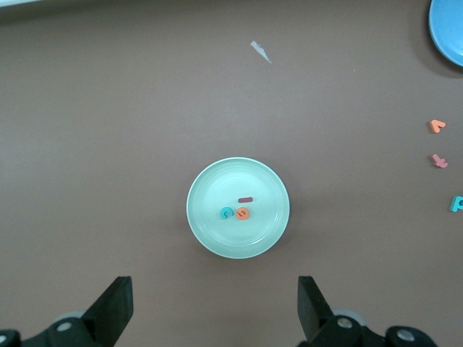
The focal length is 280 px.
gripper to the round pale mint-green plate at (228, 180) move?? left right up down fwd back -> right by 0.0 centimetres, up by 2.1 centimetres and forward by 39.0 centimetres
